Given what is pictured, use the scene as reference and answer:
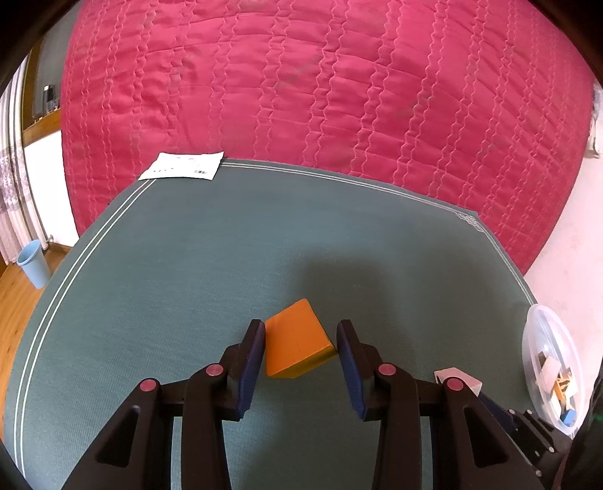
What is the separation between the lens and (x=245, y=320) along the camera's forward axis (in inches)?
7.25

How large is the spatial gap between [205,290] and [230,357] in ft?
0.416

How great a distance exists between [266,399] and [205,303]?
0.314 feet

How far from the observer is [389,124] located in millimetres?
382

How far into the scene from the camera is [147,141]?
1.230 ft

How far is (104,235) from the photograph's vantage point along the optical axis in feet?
0.710

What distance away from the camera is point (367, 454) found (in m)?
0.118

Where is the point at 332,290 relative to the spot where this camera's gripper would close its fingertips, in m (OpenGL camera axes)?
(0.030, 0.010, -0.093)

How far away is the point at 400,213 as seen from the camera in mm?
376

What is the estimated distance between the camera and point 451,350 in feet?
0.626

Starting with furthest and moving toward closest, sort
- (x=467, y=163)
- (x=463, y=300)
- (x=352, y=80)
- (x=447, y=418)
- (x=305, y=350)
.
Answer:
(x=467, y=163) > (x=352, y=80) > (x=463, y=300) > (x=305, y=350) > (x=447, y=418)

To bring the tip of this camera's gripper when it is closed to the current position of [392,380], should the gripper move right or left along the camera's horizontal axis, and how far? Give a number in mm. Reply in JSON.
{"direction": "right", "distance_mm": 32}

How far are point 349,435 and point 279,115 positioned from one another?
47.8 centimetres

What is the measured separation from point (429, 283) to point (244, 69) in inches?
18.59

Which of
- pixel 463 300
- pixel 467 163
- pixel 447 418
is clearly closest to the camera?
pixel 447 418

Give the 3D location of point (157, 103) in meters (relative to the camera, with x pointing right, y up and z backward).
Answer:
(-0.303, 0.338, -0.326)

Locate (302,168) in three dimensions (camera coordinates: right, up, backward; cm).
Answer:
(0.1, 18.9, -43.2)

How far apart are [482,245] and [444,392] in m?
0.462

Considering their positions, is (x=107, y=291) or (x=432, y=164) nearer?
(x=107, y=291)

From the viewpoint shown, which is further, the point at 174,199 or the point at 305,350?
the point at 174,199

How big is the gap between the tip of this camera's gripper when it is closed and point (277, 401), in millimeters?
63

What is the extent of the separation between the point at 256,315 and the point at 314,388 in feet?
0.249

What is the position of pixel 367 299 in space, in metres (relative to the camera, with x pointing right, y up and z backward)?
(0.064, -0.034, -0.224)

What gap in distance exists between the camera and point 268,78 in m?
0.325

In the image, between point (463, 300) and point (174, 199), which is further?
point (174, 199)

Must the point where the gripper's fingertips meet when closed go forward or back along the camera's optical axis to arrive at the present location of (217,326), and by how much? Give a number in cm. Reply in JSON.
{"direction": "forward", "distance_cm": 4.3}

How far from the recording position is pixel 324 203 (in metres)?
0.344
